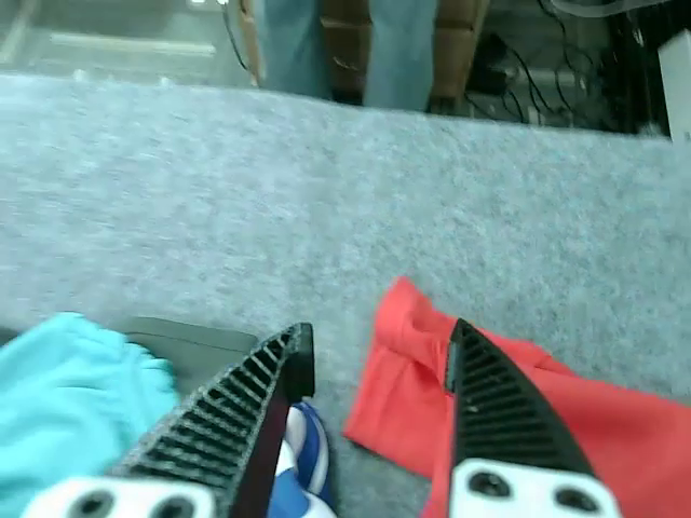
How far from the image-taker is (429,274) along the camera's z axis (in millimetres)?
299

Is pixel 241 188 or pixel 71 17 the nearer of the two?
pixel 241 188

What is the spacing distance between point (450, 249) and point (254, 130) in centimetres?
15.7

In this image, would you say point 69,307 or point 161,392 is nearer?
point 161,392

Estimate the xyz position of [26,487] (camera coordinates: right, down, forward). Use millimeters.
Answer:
(-134, 101, 214)

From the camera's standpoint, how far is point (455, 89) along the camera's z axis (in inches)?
48.64

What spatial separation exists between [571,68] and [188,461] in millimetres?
1437

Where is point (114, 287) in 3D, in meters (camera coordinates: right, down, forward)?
(-0.135, 0.020, 0.304)

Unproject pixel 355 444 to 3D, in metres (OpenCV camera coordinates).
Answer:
(0.012, 0.101, 0.264)

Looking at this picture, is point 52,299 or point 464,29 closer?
point 52,299

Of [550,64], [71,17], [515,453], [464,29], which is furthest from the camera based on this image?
[71,17]

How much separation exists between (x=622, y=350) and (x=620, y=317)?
0.019 metres

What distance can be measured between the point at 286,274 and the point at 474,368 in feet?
0.672

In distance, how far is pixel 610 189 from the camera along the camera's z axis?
12.49 inches

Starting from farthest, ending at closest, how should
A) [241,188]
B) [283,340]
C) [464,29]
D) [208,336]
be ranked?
[464,29] > [241,188] > [208,336] > [283,340]

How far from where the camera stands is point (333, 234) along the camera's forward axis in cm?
31.2

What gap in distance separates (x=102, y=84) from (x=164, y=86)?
4.6cm

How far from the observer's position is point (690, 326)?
0.930 ft

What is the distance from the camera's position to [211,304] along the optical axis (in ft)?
0.976

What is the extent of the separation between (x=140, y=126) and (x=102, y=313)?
0.440 ft

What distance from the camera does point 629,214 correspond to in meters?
0.310

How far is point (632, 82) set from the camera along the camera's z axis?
1.160m

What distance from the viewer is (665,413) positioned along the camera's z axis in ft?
0.740
